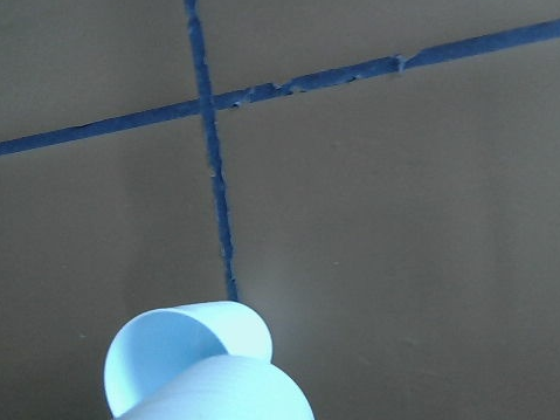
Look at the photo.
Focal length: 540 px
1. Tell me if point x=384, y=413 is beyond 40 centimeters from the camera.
No.
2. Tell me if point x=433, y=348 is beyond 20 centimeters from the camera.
Yes.
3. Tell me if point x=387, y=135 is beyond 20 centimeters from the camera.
Yes.
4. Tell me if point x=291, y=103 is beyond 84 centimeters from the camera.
No.
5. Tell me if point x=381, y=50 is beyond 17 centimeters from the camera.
Yes.
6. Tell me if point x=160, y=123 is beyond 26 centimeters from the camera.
Yes.
